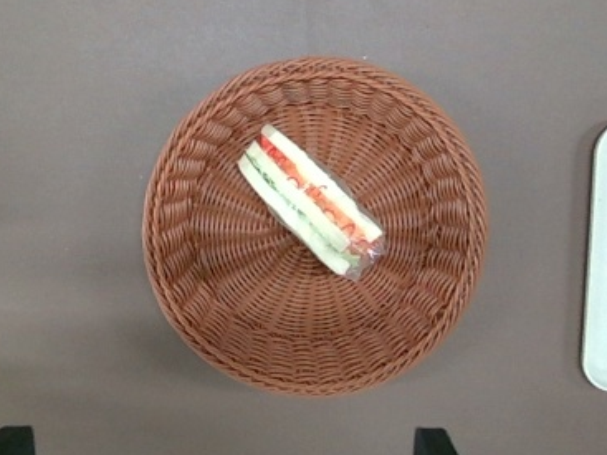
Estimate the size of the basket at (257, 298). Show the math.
Physical size: about 28.7 cm
Edges: (144, 225), (485, 225)
Apparent size = 485 - 144 = 341 px
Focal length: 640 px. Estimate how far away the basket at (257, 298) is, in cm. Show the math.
Distance from the camera = focal length * physical size / apparent size = 640 * 28.7 / 341 = 53.9 cm
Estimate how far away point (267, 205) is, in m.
0.575
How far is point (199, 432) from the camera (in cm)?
63.2
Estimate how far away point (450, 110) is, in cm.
58.2
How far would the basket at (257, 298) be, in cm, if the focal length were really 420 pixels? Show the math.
Distance from the camera = focal length * physical size / apparent size = 420 * 28.7 / 341 = 35.3 cm
